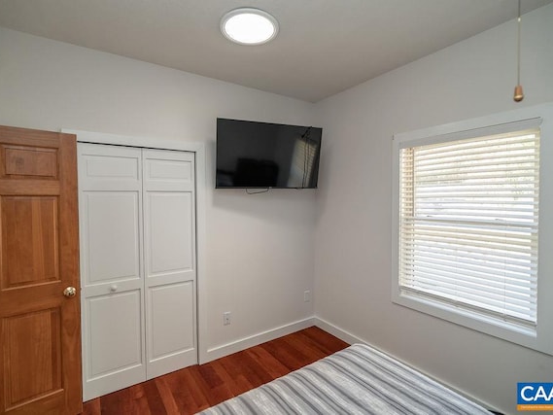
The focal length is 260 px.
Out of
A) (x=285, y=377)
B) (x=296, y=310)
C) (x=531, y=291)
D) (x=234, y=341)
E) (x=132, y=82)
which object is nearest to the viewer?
(x=285, y=377)

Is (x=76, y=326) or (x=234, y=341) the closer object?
(x=76, y=326)

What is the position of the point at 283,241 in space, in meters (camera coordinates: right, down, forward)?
(0.08, 0.40, 3.04)

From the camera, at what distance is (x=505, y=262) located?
1783mm

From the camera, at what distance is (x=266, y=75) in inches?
97.1

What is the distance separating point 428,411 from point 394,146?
193 centimetres

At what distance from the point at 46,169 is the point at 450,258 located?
3.00 metres

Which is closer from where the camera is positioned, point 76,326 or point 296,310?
point 76,326

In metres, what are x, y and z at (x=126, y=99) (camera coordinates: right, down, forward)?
(-1.23, -0.88, 2.12)

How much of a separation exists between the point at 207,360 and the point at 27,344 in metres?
1.39

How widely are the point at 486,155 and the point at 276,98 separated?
203 cm

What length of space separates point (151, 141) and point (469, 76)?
8.23 feet

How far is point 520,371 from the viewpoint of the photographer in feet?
5.58

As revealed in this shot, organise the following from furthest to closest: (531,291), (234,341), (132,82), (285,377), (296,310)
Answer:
(296,310) > (234,341) > (132,82) > (531,291) > (285,377)

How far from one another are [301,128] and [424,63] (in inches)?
45.8

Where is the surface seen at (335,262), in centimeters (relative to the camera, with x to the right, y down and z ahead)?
(68, 64, 301)

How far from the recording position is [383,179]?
2.48m

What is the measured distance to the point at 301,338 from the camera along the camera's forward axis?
9.80ft

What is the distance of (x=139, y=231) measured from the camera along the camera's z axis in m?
2.21

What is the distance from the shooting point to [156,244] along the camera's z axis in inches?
90.1

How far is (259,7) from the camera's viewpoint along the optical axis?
1570 mm

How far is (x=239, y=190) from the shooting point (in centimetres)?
271

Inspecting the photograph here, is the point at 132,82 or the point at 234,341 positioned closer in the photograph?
the point at 132,82
